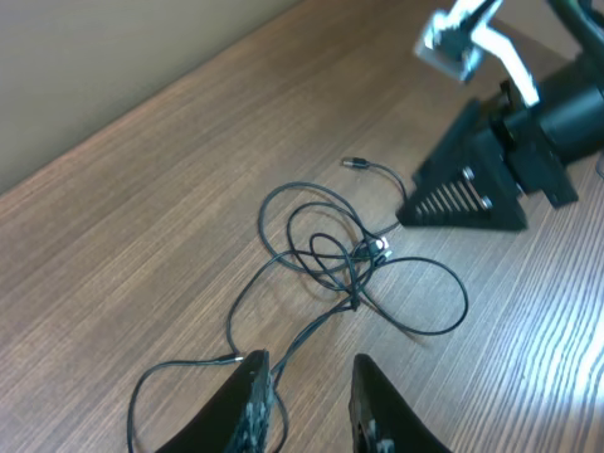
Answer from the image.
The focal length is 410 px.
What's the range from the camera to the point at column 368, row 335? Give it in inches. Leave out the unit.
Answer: 16.6
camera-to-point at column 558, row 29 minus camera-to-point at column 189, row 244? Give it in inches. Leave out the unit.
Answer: 11.5
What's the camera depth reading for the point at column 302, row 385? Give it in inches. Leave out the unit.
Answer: 15.2
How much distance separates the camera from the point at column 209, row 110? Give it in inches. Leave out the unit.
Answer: 21.2
